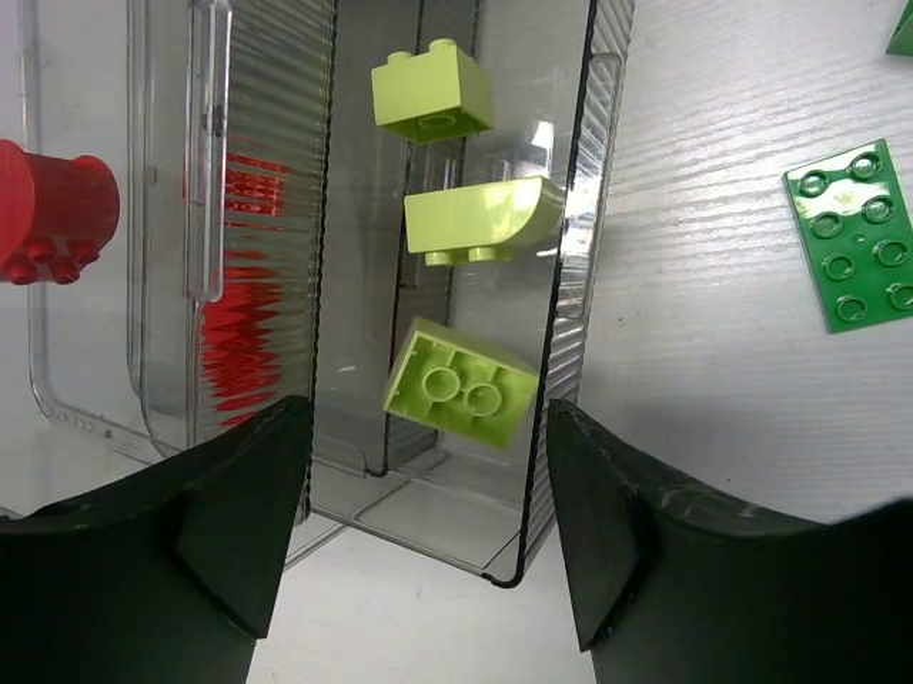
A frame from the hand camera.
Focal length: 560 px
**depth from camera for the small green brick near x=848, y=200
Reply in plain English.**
20.2 cm from the camera.

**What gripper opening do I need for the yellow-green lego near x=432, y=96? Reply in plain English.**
About 4.1 cm, judging by the image.

